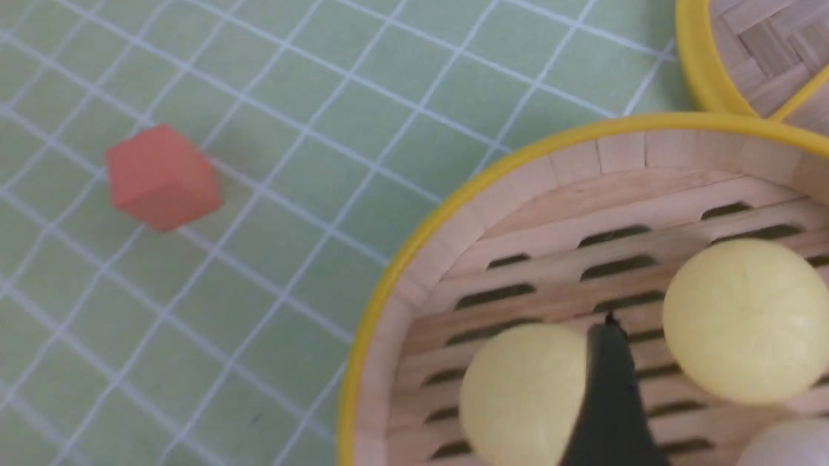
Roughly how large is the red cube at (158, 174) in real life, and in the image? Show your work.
Physical size: about 5.1 cm
Opposite edges: (139, 132), (181, 225)
Size in pixels = sqrt((181 - 139)^2 + (225 - 132)^2) = 102 px
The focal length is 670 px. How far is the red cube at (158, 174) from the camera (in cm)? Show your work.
Depth = focal length * physical size / size in pixels = 670 * 5.1 / 102 = 33.5 cm
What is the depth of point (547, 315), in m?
0.259
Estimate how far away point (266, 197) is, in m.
0.351
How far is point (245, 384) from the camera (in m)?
0.313
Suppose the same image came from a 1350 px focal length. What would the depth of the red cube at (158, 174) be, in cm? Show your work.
Depth = focal length * physical size / size in pixels = 1350 * 5.1 / 102 = 67.5 cm
